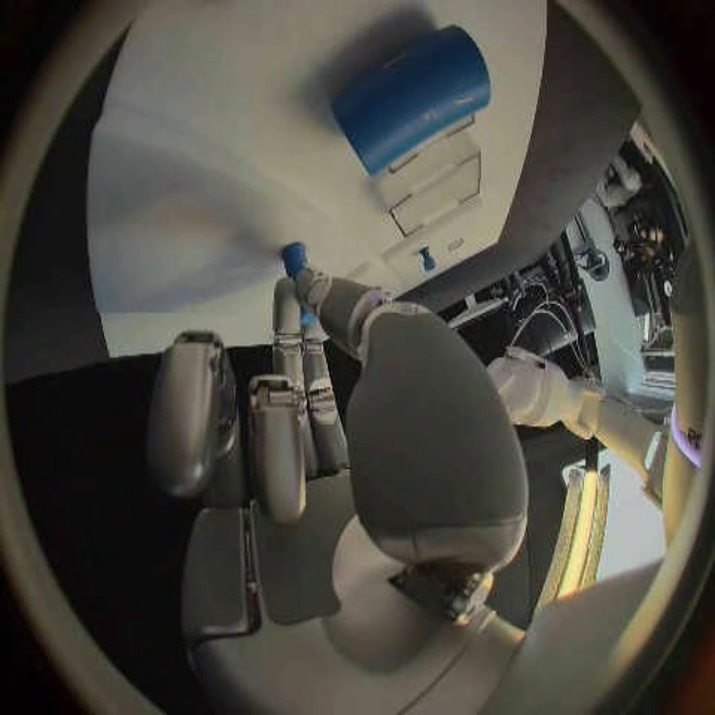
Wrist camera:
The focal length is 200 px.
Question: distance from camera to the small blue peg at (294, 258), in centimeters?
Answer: 12.3

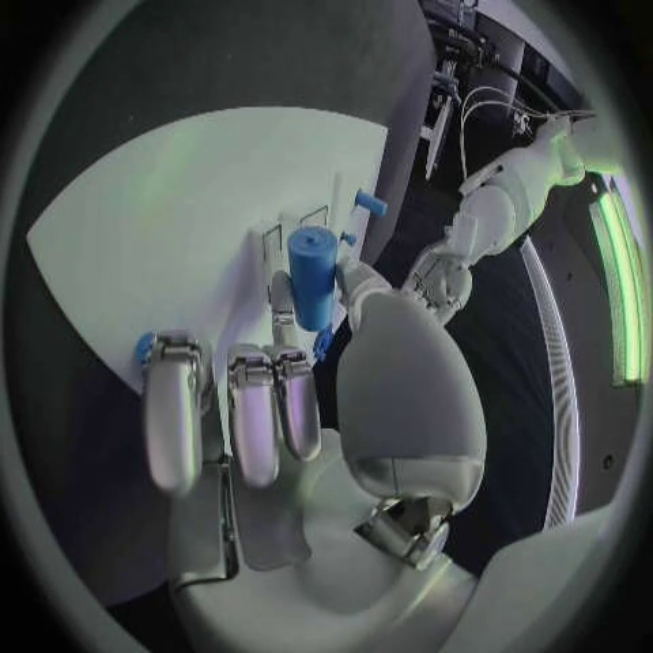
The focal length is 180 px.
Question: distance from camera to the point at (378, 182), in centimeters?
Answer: 29.6

